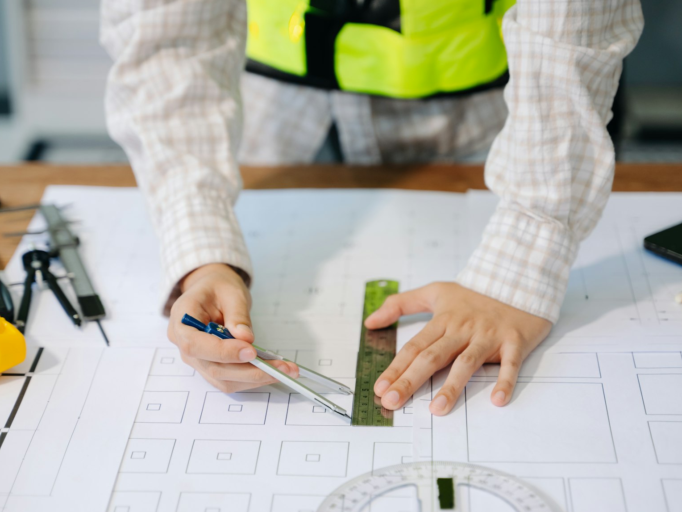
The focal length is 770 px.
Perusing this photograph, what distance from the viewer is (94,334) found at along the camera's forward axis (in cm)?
84

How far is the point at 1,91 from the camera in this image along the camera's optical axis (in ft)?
9.37

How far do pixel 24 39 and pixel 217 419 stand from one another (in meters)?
1.64

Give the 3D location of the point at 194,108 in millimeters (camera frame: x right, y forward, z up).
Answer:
(-184, 971, 186)

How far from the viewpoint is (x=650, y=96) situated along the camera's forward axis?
256 cm

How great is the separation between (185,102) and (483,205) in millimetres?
421

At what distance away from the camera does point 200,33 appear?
96 cm

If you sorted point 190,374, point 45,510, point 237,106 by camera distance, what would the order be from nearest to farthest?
1. point 45,510
2. point 190,374
3. point 237,106

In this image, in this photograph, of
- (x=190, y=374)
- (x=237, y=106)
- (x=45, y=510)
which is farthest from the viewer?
(x=237, y=106)

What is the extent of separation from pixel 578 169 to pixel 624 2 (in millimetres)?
174

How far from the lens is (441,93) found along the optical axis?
1083mm

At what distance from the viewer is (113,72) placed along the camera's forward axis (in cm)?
97

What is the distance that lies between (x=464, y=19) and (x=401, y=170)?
25cm

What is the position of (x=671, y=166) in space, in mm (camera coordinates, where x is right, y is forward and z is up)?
(493, 1157, 134)

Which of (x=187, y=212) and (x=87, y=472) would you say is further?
(x=187, y=212)

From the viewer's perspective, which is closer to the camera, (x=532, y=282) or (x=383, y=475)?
(x=383, y=475)

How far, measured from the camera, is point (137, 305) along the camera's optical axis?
0.89 metres

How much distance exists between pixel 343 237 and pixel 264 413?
348 mm

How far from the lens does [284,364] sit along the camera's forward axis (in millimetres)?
733

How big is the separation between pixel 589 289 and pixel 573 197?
0.43 ft

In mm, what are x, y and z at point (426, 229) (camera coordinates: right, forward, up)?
(114, 1025, 35)

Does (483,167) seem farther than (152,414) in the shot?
Yes

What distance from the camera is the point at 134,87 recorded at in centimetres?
96
